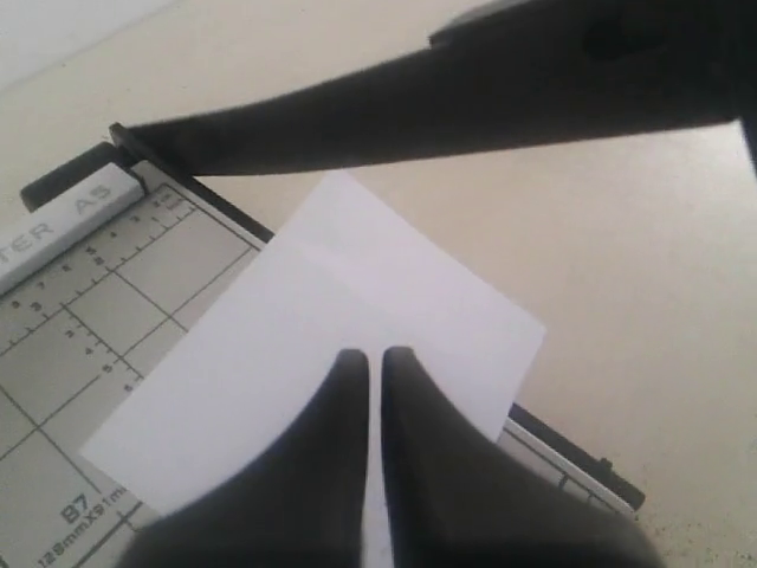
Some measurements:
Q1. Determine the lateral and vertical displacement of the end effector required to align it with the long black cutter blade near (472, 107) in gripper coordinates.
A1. right 0.019m, up 0.058m

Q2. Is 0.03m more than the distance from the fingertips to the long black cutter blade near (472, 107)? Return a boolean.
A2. false

